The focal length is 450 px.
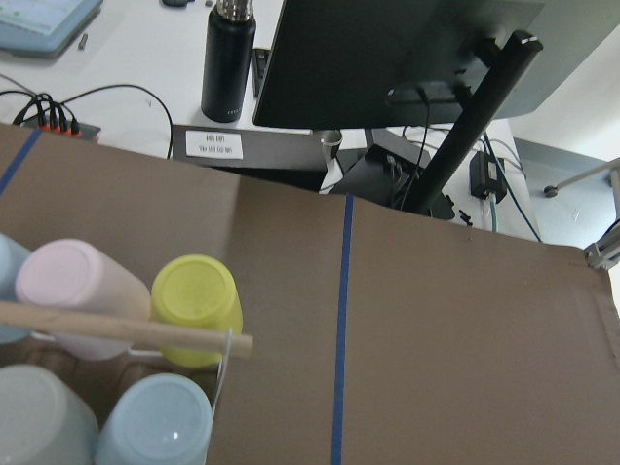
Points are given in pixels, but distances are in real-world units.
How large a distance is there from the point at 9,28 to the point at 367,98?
604 millimetres

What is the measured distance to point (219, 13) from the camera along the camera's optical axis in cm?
63.2

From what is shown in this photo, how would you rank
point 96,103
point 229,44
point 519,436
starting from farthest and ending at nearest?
point 96,103 → point 229,44 → point 519,436

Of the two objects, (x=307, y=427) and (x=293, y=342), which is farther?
(x=293, y=342)

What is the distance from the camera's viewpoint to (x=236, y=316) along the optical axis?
335 mm

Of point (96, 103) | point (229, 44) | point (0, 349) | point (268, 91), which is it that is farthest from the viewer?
point (96, 103)

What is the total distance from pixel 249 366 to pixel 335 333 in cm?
10.2

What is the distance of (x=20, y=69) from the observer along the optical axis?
2.396 feet

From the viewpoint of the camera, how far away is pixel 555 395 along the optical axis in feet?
1.708

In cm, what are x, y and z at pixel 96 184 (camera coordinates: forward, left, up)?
(52.4, 24.9, 5.6)

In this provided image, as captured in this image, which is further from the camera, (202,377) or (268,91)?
(268,91)

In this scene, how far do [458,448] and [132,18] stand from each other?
3.000 feet

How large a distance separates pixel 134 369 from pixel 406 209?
18.21 inches

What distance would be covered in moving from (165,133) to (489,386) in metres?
0.594

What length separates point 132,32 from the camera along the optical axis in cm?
85.2

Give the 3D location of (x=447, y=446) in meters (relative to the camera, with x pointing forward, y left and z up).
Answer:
(0.457, -0.140, -0.217)

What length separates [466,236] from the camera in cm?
62.7

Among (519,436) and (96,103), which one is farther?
(96,103)

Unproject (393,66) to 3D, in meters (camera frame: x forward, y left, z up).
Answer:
(0.566, -0.105, 0.209)

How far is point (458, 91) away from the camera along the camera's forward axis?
647 mm

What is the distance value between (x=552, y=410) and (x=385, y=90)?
439 mm

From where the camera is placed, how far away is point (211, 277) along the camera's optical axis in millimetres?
318

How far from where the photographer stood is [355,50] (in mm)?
525
